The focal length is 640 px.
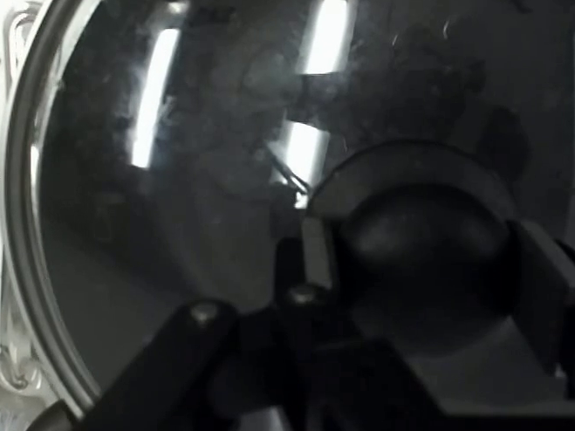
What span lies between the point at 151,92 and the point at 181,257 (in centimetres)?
5.3

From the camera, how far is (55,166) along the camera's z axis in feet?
0.675

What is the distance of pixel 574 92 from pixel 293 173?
89mm

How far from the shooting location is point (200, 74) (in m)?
0.198

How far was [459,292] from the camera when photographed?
0.149m

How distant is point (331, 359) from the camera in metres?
0.100

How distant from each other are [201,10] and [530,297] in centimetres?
12.5

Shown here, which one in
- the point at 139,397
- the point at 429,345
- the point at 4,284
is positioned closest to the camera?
the point at 139,397

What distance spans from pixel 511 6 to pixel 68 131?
0.466 feet

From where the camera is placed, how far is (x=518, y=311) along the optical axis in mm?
159

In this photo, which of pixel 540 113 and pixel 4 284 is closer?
pixel 540 113

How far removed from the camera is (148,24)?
0.197 m

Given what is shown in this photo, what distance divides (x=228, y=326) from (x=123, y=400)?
0.024 m

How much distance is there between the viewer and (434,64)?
0.191 m

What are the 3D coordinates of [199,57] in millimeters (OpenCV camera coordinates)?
(-27, -49, 197)

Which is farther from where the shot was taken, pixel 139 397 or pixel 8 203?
pixel 8 203

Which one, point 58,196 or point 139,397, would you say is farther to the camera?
point 58,196

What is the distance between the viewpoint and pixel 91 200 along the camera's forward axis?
8.11 inches

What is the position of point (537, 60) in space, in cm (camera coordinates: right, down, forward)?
(7.5, -4.7, 19.0)

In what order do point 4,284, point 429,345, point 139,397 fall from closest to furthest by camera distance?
1. point 139,397
2. point 429,345
3. point 4,284

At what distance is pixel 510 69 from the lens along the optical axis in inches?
7.53

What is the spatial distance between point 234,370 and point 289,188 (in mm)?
92

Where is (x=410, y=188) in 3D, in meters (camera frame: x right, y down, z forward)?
(0.029, -0.007, 0.152)
